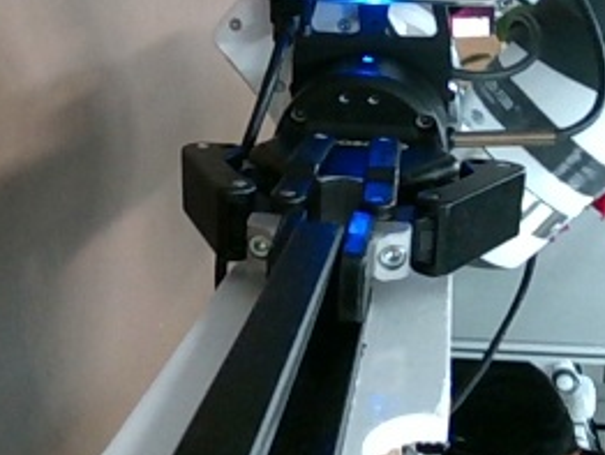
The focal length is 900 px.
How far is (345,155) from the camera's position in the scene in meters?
0.296

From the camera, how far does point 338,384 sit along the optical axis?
0.214 m

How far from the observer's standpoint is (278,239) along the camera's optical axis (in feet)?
0.813

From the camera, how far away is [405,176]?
0.962 feet

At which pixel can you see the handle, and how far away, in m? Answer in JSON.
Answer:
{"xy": [285, 338], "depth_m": 0.179}

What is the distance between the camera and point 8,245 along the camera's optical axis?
0.411 metres

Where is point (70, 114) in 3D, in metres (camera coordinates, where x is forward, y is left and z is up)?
(0.471, 0.124, 0.061)

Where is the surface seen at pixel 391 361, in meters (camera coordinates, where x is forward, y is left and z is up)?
(0.232, -0.022, -0.034)

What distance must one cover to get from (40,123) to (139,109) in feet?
0.466

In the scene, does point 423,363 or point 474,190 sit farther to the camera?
point 474,190

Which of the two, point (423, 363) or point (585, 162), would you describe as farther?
point (585, 162)

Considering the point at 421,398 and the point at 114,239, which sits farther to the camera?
the point at 114,239

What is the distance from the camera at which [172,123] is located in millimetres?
642

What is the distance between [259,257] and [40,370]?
0.751ft

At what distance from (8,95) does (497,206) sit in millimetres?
229

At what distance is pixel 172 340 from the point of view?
660mm

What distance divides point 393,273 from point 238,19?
0.523ft

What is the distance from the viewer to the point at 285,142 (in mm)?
315
